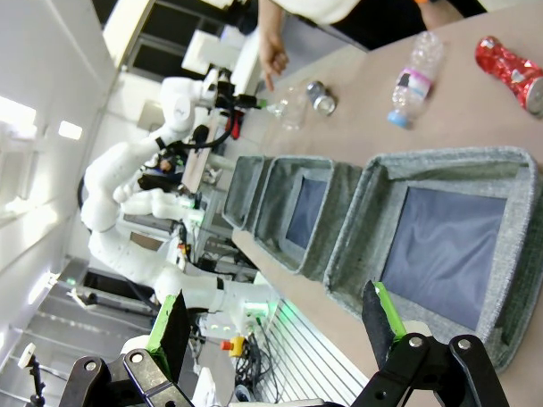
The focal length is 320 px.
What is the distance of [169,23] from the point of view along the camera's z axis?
567.6 cm

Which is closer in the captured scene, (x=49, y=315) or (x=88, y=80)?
(x=49, y=315)

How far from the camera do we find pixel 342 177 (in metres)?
0.552

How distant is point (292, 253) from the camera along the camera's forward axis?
0.746m

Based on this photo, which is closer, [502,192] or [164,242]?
[502,192]

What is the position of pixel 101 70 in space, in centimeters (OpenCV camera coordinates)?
(-282.6, -225.2, 461.8)

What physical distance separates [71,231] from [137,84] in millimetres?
3046

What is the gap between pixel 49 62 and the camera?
101.07 inches

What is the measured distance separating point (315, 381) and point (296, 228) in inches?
15.66

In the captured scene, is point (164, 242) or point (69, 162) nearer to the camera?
point (164, 242)

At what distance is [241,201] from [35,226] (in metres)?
3.561

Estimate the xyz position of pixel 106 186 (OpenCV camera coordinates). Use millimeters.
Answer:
(-454, -50, 821)

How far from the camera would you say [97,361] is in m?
0.085

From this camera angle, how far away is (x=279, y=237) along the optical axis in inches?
32.09

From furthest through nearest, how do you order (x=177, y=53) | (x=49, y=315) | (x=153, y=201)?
1. (x=177, y=53)
2. (x=49, y=315)
3. (x=153, y=201)

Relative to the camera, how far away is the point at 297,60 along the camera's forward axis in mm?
3943

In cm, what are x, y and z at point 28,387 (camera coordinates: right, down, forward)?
(-254.3, 192.1, 230.2)

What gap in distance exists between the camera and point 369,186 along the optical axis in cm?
47.7

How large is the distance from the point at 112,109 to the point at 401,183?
6.195 m

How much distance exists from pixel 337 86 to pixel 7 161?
296.6 centimetres

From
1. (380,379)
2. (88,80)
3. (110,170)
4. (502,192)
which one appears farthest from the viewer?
(88,80)

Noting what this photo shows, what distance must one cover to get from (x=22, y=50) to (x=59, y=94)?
4.344 feet

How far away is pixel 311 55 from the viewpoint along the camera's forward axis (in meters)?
3.592
